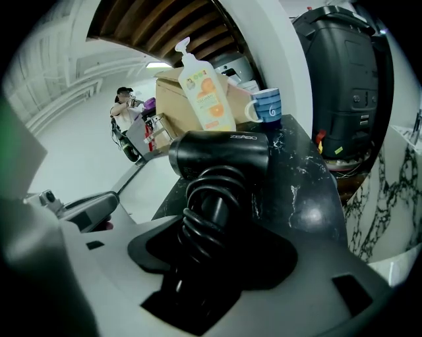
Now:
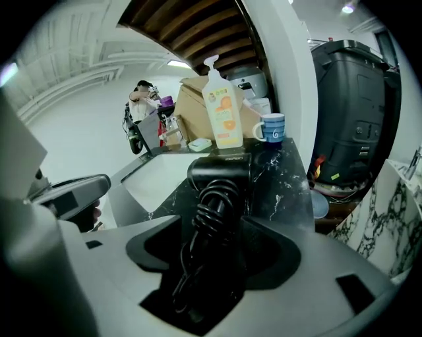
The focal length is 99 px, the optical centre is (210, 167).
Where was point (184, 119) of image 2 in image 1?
[168, 116]
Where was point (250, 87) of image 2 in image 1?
[235, 72]
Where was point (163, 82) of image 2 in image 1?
[145, 86]
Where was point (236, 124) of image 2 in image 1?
[224, 108]
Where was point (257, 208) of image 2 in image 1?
[268, 210]
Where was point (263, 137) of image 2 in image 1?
[258, 117]
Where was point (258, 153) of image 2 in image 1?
hidden
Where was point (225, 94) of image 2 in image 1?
[205, 76]
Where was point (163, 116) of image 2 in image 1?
[148, 119]
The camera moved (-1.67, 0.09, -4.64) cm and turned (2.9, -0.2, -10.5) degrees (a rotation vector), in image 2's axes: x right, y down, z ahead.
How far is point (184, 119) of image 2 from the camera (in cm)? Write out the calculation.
In image 1: (168, 116)
Lens distortion: too large to triangulate
Depth ≈ 47.5 cm
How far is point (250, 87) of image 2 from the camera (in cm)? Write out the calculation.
In image 1: (235, 72)
Lens distortion: too large to triangulate
Depth ≈ 93.2 cm
